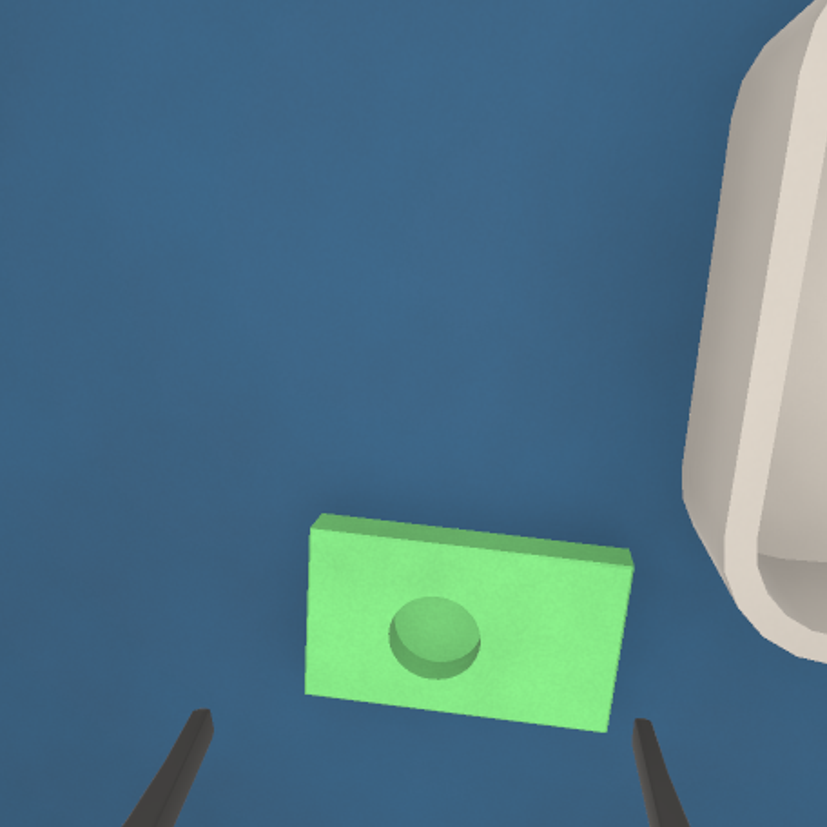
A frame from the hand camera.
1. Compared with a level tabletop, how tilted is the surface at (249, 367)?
0 deg
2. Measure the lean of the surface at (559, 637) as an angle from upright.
90 deg
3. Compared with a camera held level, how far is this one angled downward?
74 deg
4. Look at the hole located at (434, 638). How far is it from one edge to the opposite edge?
2cm
